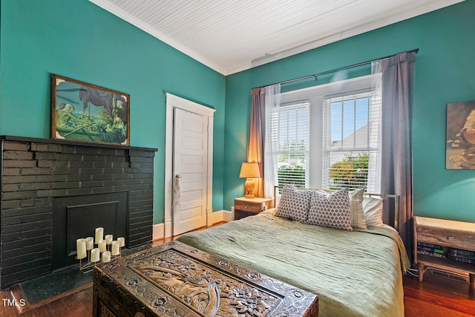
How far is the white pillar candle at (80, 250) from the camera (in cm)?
217.8
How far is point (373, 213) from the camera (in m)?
2.322
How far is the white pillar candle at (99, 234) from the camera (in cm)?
236.5
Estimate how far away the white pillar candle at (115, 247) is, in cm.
236.7
